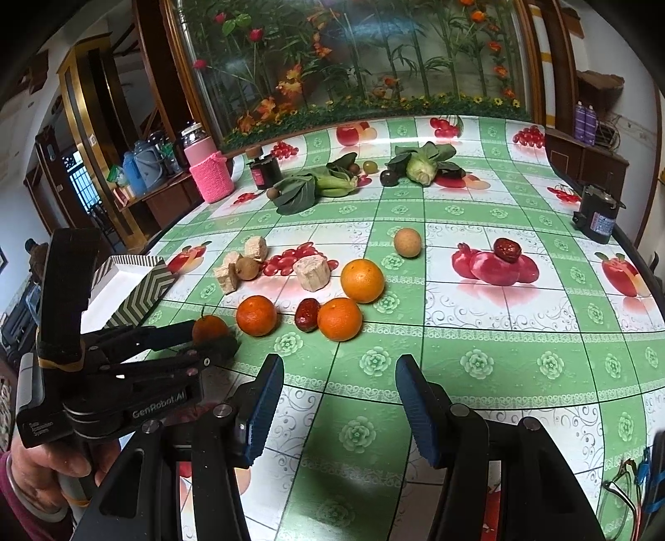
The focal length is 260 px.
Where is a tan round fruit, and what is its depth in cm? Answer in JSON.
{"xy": [407, 241], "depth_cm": 21.4}
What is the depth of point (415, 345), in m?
0.166
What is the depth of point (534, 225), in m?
0.227
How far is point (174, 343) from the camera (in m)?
0.188
